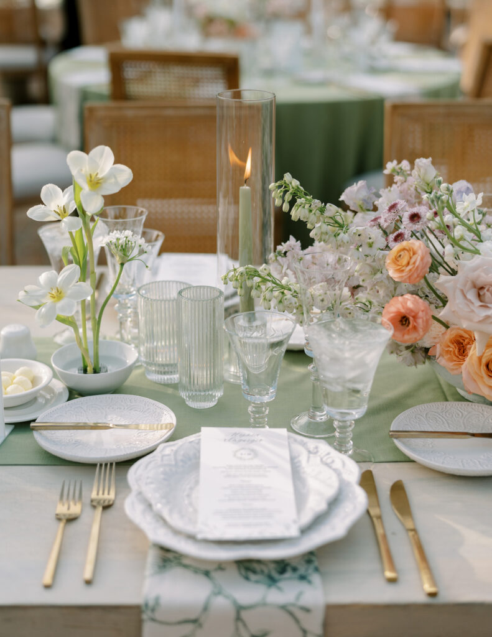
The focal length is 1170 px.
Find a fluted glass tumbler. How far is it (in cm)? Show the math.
Position in the image: (201, 345)
Opposite edges: (201, 285), (201, 407)
Size in the image = 407 - 285 = 122 px
Physical size ~ 15.5 cm
Depth = focal length * physical size / size in the image = 1170 * 15.5 / 122 = 148.6 cm
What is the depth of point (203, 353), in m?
1.487
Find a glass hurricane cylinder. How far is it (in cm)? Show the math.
Position in the image: (244, 191)
Opposite edges: (237, 382), (247, 91)
Size in the image = sqrt((247 - 237)**2 + (382 - 91)**2) = 291 px
Physical size ~ 39.7 cm
Depth = focal length * physical size / size in the image = 1170 * 39.7 / 291 = 159.6 cm
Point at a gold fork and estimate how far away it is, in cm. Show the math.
Position in the image: (100, 503)
Opposite edges: (87, 583), (107, 462)
Size in the image = sqrt((107 - 87)**2 + (583 - 462)**2) = 123 px
Physical size ~ 13.7 cm
Depth = focal length * physical size / size in the image = 1170 * 13.7 / 123 = 130.3 cm
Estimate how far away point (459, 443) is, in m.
1.405
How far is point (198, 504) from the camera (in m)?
1.251
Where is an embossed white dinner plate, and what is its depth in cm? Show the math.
Position in the image: (264, 548)
Opposite edges: (152, 540), (366, 504)
Size in the image = sqrt((366 - 152)**2 + (540 - 504)**2) = 217 px
Physical size ~ 22.6 cm
Depth = focal length * physical size / size in the image = 1170 * 22.6 / 217 = 121.9 cm
